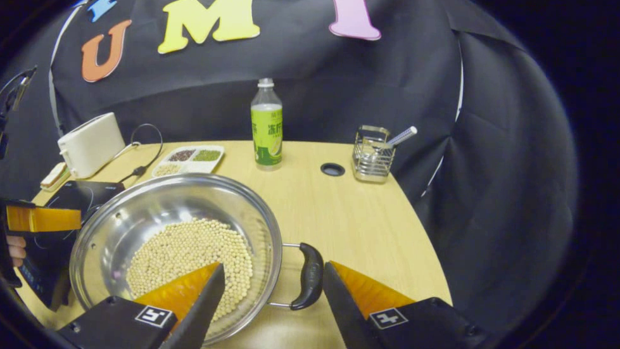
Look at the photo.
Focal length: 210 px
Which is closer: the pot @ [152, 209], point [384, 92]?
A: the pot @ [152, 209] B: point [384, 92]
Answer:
A
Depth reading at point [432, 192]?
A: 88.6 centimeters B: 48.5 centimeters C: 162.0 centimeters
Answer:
A
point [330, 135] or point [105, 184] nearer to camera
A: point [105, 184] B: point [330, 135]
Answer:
A
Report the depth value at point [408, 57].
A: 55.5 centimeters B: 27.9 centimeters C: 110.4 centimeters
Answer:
A
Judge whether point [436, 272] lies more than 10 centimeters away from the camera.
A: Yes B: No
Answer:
A
